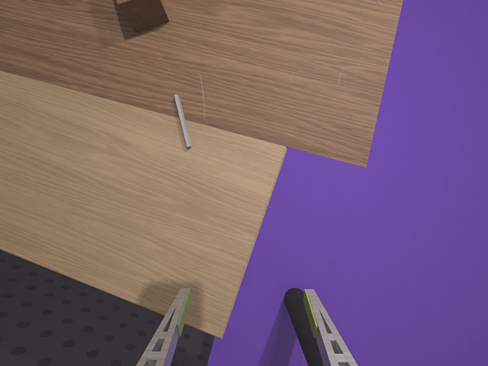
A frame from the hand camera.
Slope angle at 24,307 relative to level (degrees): 90 degrees
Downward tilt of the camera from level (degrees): 83 degrees
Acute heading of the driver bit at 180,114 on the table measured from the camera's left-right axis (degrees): 75 degrees
